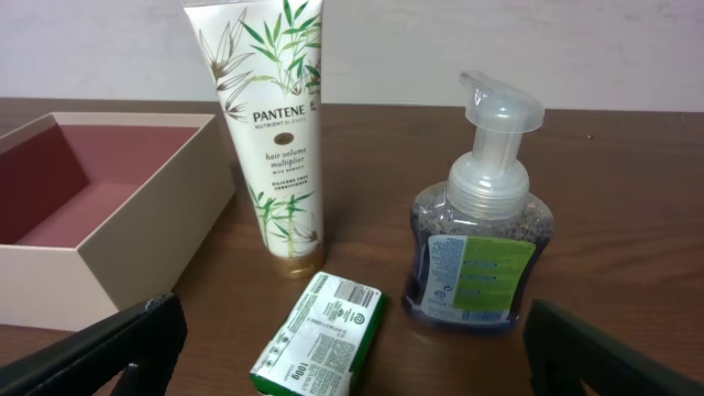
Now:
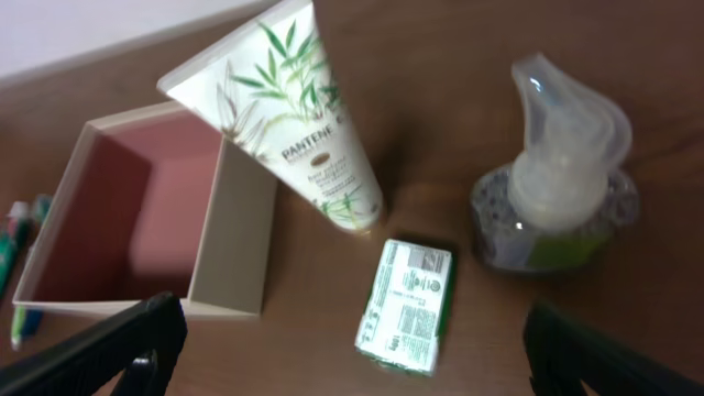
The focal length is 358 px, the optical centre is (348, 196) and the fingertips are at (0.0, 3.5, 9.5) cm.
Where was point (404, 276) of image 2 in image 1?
[327, 306]
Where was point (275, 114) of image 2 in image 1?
[263, 73]
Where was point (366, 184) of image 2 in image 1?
[314, 198]
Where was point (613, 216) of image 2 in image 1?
[534, 228]
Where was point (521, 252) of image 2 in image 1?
[453, 261]
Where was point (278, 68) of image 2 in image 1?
[281, 33]
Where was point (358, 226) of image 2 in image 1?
[291, 252]
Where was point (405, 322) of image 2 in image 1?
[317, 351]
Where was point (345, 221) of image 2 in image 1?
[281, 240]
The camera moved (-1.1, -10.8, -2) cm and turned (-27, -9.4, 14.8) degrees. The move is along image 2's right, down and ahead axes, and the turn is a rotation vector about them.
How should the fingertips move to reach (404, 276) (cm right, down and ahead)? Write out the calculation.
Same point in image 1: (327, 306)
Lens distortion: small
Corrected for the turn = (327, 306) rotated by (27, 9.4, -14.8) degrees = (393, 129)
Shift in y = 129 - 276 = -147 px
Pixels from centre = 129 - 196 = -67 px
Depth = (focal length * move down - pixels from centre * move ahead) / shift = (358 * (-10.8) - (-67) * (-2)) / (-147) = (-3866.4 - 134) / (-147) = -4000.4 / (-147) = 27.2 cm
Right of the camera = (x - centre x) * depth / focal length = (404 - 348) * 27.2 / 358 = 4.3 cm
Down from the camera = (y - centre y) * depth / focal length = (276 - 196) * 27.2 / 358 = 6.1 cm
From the fingertips = (right, down, depth) - fingertips = (4.3, 6.1, 27.2) - (0.0, 3.5, 9.5) = (4.3, 2.6, 17.7) cm
Between the fingers? no
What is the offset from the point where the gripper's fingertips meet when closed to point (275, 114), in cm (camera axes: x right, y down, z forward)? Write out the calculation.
Same point in image 1: (263, 73)
Lens distortion: small
Corrected for the turn = (263, 73) rotated by (27, 9.4, -14.8) degrees = (244, -130)
Shift in y = -130 - 114 = -244 px
Pixels from centre = -130 - 196 = -326 px
Depth = (focal length * move down - pixels from centre * move ahead) / shift = (358 * (-10.8) - (-326) * (-2)) / (-244) = (-3866.4 - 652) / (-244) = -4518.4 / (-244) = 18.5 cm
Right of the camera = (x - centre x) * depth / focal length = (275 - 348) * 18.5 / 358 = -3.8 cm
Down from the camera = (y - centre y) * depth / focal length = (114 - 196) * 18.5 / 358 = -4.2 cm
From the fingertips = (right, down, depth) - fingertips = (-3.8, -4.2, 18.5) - (0.0, 3.5, 9.5) = (-3.8, -7.7, 9.0) cm
Between the fingers? no
